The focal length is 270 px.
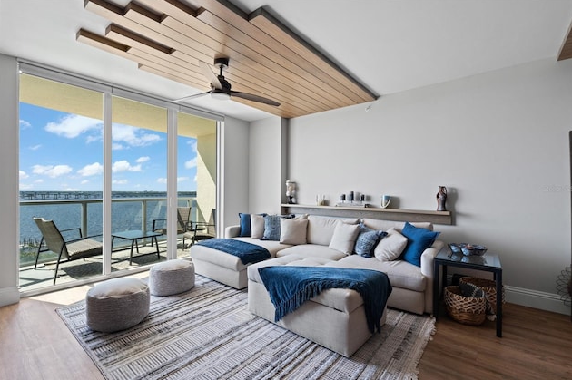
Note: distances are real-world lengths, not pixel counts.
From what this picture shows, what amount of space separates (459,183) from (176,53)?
12.1 ft

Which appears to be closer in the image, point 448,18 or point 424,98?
point 448,18

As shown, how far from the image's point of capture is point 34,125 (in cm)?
332

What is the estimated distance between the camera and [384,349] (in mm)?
2183

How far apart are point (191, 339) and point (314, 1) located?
294 cm

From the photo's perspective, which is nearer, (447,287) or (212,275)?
(447,287)

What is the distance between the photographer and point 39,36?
8.65ft

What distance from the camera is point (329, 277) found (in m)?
2.31

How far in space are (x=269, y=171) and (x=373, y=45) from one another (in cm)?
321

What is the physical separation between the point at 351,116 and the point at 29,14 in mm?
3956

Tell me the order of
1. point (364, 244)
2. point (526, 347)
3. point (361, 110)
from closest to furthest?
1. point (526, 347)
2. point (364, 244)
3. point (361, 110)

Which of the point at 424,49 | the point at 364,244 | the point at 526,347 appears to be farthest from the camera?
the point at 364,244

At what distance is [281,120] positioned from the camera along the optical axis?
5278 mm

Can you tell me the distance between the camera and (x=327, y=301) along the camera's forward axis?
215 centimetres

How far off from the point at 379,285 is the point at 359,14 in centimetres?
230

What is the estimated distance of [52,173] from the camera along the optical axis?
344 cm

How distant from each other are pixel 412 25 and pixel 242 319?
3152 mm

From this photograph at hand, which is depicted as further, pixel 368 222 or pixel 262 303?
pixel 368 222

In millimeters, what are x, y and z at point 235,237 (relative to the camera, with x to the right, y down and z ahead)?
(-856, 803, 4623)

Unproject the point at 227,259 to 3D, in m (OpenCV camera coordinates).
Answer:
(-0.75, 0.90, 3.49)

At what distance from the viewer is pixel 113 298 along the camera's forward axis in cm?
239

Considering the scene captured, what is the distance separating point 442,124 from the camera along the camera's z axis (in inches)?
143

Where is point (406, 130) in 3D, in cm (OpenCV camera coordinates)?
(174, -87, 393)
